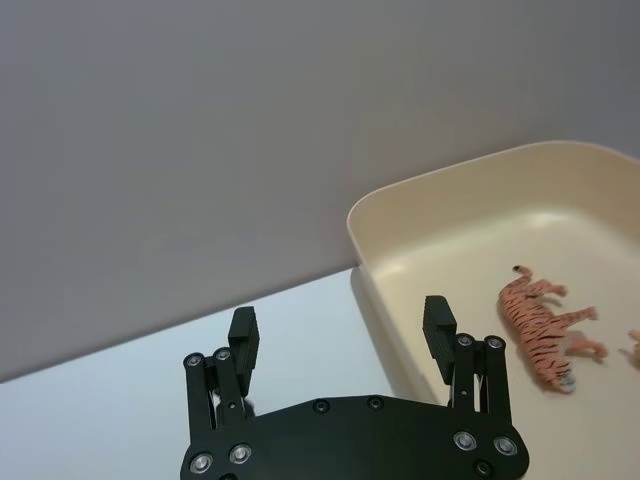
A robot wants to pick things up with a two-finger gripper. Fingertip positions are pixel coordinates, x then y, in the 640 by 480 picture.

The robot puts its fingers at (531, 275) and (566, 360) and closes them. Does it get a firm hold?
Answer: No

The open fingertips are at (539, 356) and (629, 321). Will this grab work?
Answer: No

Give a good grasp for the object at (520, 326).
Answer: [[501, 329], [590, 301]]

